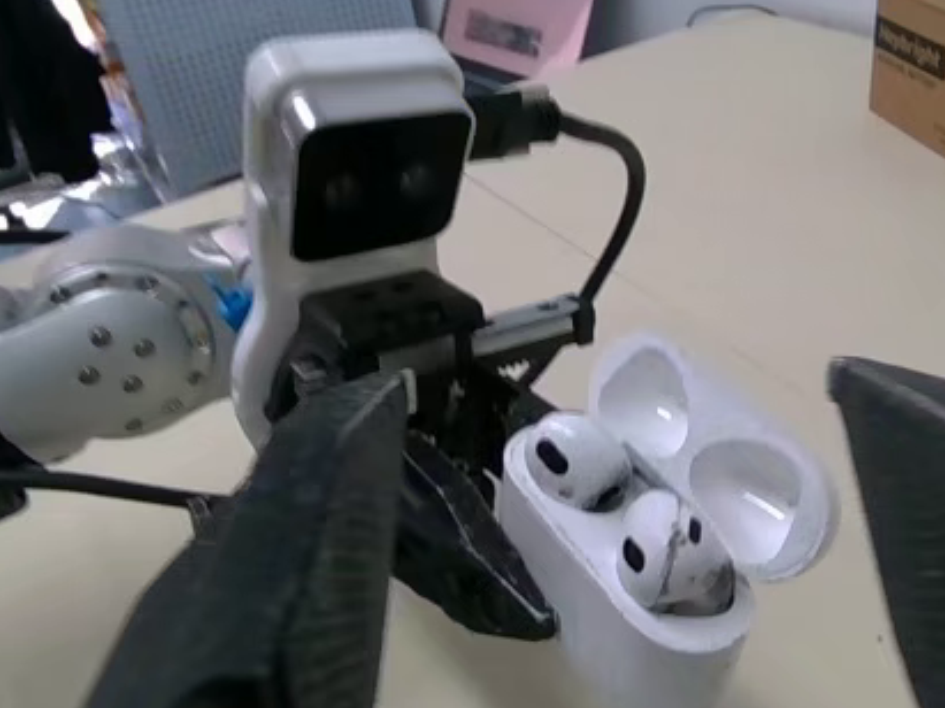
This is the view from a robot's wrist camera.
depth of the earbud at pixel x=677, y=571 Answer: 0.136 m
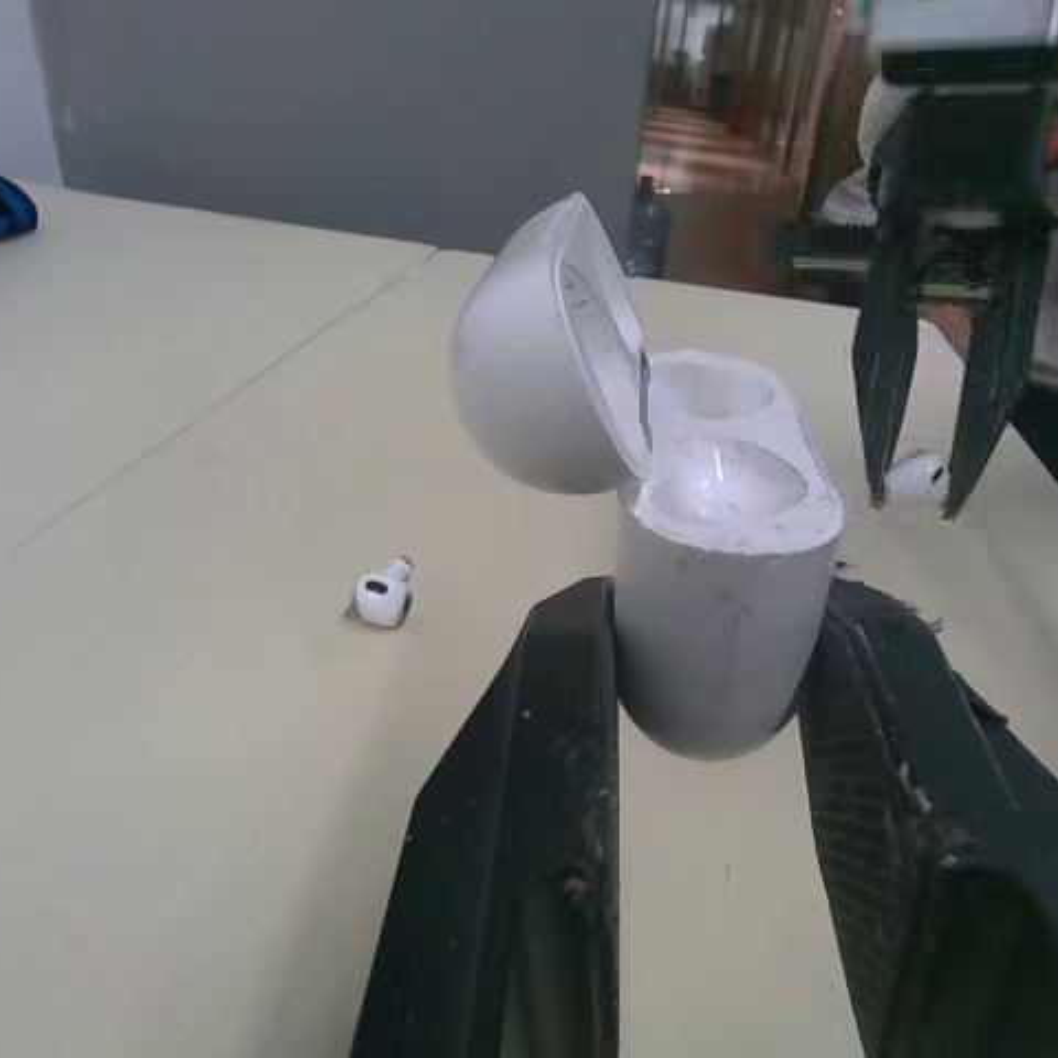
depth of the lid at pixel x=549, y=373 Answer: 0.070 m
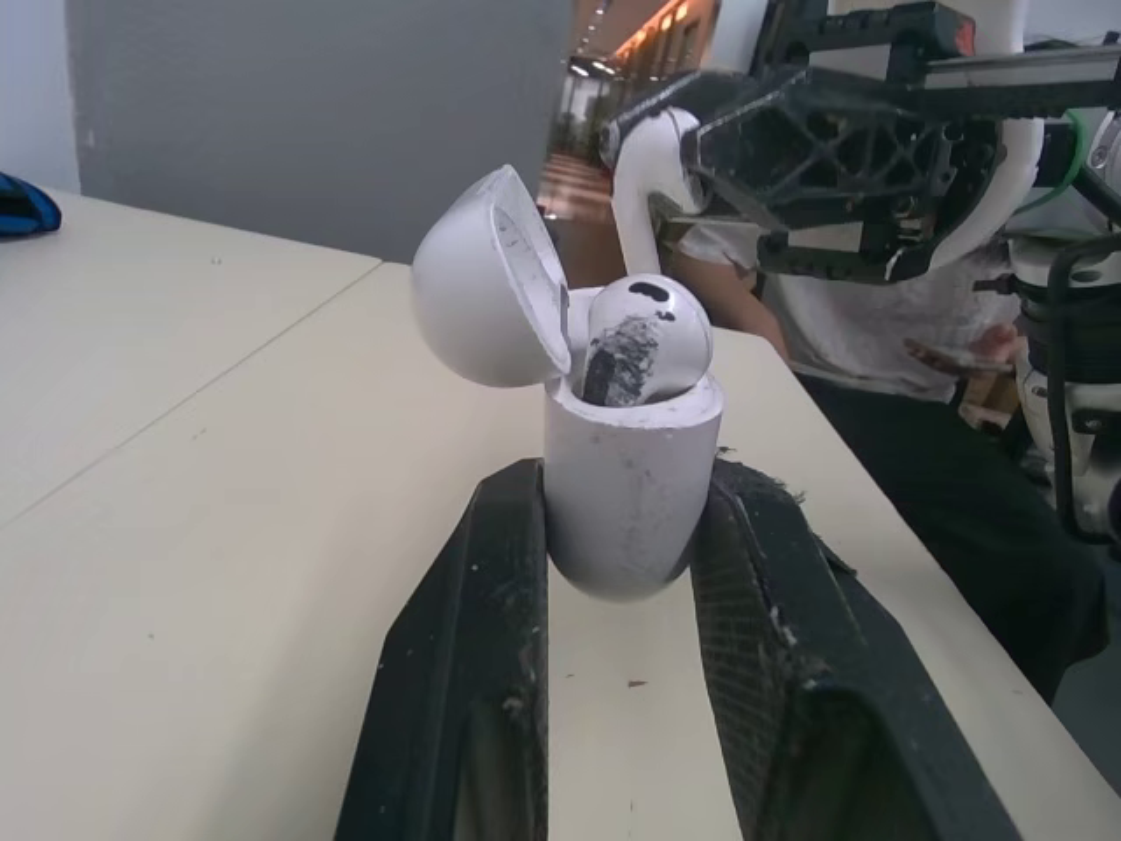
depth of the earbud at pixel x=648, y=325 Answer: 0.077 m
